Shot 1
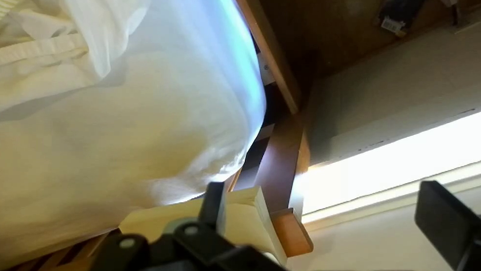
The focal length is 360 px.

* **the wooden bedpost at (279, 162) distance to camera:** 26.5 in
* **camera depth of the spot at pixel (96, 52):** 19.8 in
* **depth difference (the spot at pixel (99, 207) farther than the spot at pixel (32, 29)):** 5.6 in
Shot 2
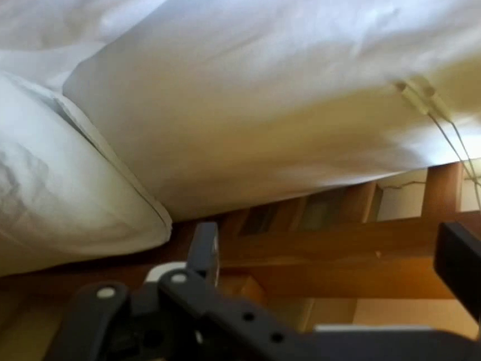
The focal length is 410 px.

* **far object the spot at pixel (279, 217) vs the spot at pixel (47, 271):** the spot at pixel (47, 271)
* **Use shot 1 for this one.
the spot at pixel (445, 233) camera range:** 5.2 in
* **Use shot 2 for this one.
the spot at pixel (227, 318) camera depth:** 3.6 in
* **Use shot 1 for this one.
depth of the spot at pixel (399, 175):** 23.6 in
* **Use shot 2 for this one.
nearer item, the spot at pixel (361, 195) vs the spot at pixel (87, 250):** the spot at pixel (361, 195)
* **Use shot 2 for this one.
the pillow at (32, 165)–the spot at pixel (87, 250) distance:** 6.4 in
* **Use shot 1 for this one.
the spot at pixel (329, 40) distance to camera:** 49.5 in
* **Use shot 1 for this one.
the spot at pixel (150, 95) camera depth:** 22.1 in
